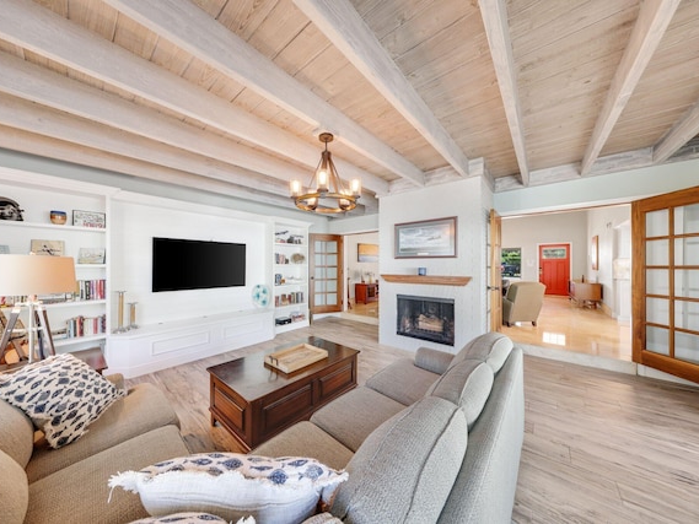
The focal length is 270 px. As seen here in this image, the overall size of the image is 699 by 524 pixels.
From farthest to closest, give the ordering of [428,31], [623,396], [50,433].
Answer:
[623,396] → [428,31] → [50,433]

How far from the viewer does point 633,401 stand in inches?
102

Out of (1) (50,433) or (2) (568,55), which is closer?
(1) (50,433)

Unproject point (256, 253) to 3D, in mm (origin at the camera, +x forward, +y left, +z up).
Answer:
(4664, 1697, 152)

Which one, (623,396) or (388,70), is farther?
(623,396)

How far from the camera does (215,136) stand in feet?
8.07

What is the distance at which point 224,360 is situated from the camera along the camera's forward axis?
3428 mm

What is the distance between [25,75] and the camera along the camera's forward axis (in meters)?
1.49

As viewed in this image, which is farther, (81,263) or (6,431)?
(81,263)

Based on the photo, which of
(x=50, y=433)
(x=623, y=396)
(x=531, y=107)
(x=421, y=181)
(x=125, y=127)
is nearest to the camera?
(x=50, y=433)

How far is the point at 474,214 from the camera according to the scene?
342cm

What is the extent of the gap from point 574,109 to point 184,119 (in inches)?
127

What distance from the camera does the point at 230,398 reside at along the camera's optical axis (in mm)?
1823

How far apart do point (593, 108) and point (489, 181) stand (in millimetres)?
1554

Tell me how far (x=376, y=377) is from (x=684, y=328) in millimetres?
3239

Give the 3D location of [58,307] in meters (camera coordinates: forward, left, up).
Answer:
(2.67, 3.13, -0.49)

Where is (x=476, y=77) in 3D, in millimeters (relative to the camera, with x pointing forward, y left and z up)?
(1865, -845, 1251)

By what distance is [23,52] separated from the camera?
144 cm

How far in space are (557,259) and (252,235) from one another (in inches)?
361

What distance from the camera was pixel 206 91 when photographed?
6.02 feet

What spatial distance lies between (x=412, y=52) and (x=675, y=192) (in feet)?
10.2

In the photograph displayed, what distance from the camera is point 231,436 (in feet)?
6.10

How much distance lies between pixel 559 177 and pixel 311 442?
417 centimetres
